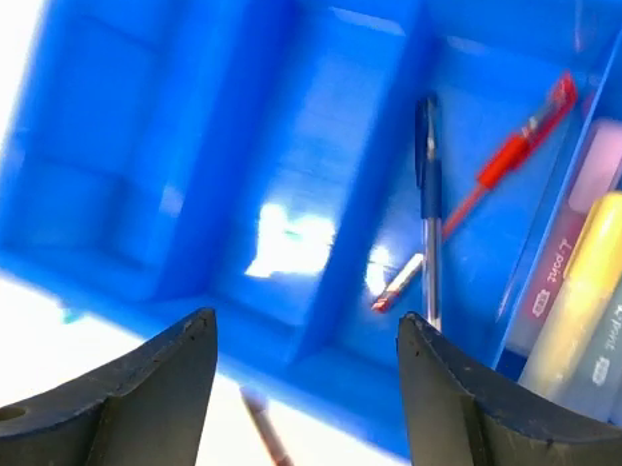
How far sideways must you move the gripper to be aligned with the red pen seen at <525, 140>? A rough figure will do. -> Right 10 centimeters
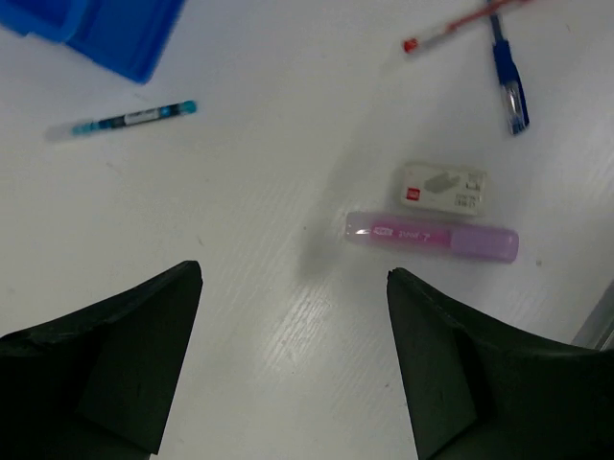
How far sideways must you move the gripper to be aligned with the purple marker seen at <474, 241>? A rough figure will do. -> Right 12 centimeters
